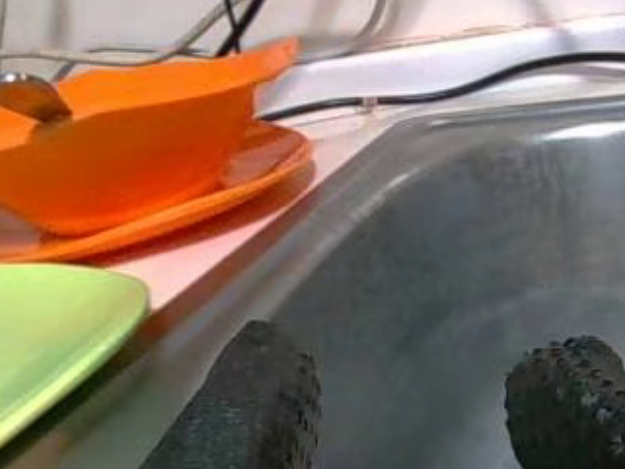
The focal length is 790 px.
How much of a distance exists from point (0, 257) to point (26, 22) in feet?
1.240

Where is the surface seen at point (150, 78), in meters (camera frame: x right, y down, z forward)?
(-0.094, -0.090, 0.475)

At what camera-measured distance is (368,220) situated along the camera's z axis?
1.156 feet

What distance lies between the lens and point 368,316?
337mm

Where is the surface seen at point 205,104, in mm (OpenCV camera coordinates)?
(-44, -54, 335)

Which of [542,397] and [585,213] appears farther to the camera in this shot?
[585,213]

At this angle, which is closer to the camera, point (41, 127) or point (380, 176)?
point (41, 127)

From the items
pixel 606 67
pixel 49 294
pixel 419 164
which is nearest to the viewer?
pixel 49 294

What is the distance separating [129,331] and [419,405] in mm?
192

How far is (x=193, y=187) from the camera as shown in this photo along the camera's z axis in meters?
0.379

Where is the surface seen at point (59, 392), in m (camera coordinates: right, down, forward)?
(-0.061, 0.038, 0.189)

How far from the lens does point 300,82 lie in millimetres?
579

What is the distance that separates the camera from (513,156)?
41.0 cm

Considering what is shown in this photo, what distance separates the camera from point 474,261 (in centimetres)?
40.6

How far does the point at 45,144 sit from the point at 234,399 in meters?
0.257

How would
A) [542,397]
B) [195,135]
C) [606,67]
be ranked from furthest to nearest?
[606,67], [195,135], [542,397]

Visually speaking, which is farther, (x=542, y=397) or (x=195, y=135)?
(x=195, y=135)

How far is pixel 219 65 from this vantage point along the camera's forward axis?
46.1 cm

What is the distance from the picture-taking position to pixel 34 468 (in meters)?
0.182

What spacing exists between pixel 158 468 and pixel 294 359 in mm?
31

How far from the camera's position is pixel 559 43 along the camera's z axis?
498mm

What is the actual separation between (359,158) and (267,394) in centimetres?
34.7

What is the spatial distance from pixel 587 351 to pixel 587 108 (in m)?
0.358
